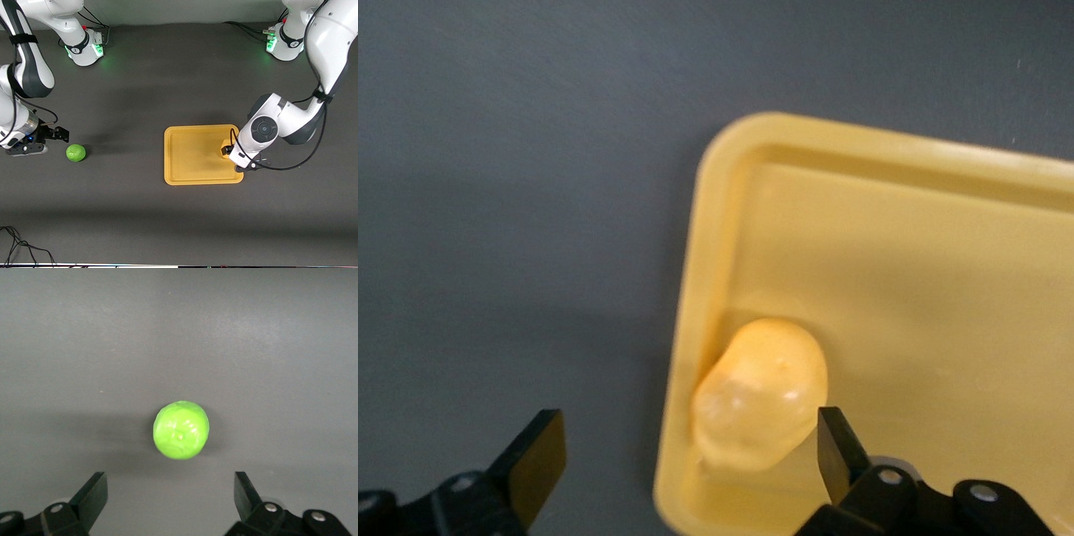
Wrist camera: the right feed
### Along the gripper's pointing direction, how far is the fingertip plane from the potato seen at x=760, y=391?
approx. 5.9 centimeters

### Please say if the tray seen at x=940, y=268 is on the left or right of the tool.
right

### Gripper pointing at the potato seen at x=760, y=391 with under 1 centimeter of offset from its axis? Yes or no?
no

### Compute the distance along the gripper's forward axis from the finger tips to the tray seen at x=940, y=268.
approx. 9.1 centimeters

